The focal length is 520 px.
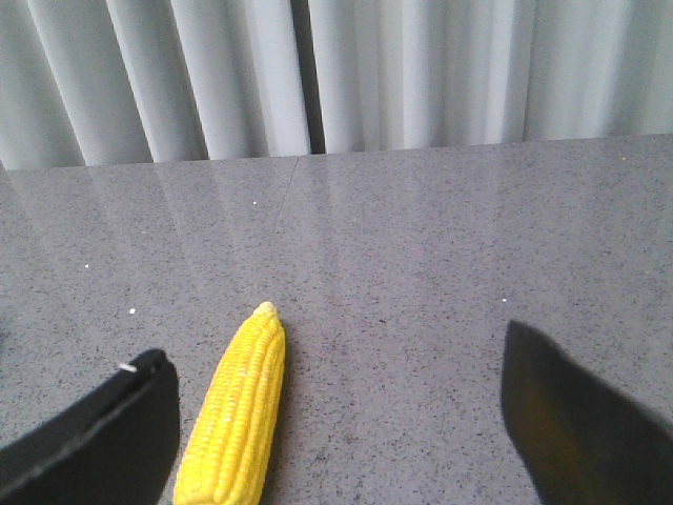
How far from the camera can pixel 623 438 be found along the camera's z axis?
74 mm

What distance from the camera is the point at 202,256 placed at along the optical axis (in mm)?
550

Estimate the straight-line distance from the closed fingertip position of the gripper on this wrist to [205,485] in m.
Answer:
0.200

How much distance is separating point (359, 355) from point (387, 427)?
0.070 metres

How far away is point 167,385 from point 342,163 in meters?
0.620

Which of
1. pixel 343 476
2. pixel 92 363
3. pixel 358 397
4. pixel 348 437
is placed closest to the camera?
pixel 343 476

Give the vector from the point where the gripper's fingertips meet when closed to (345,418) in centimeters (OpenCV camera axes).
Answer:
(0.6, 9.1, 24.3)

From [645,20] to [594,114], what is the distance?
0.398ft

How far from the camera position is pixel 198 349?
16.96 inches

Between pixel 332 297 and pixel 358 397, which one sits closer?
pixel 358 397

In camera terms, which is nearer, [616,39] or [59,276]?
[59,276]

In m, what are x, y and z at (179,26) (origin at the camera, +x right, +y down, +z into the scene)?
(-0.198, -0.275, 0.673)

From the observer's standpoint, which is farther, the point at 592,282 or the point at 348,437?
the point at 592,282

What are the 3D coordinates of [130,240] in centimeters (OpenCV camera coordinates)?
(-23.0, 0.0, 59.1)

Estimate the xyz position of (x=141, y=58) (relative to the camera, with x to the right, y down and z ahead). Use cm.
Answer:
(-25.9, -24.6, 70.5)

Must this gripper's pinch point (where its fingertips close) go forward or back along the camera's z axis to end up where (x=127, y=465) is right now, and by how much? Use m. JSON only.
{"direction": "back", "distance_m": 0.026}

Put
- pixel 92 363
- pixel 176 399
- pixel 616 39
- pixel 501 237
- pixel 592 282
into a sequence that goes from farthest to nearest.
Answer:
pixel 616 39, pixel 501 237, pixel 592 282, pixel 92 363, pixel 176 399

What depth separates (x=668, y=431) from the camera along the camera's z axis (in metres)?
0.075

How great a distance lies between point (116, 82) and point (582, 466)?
79.5 centimetres

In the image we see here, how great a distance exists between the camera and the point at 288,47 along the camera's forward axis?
68.5 centimetres

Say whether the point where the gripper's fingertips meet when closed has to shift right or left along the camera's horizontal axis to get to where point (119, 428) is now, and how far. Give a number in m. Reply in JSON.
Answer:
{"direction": "left", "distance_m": 0.039}

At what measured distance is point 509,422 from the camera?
0.115m

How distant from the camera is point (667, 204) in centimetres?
54.8

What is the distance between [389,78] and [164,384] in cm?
65.7

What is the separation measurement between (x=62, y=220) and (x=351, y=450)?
19.46 inches

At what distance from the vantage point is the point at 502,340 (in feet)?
1.337

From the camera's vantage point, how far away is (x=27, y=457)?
0.242 ft
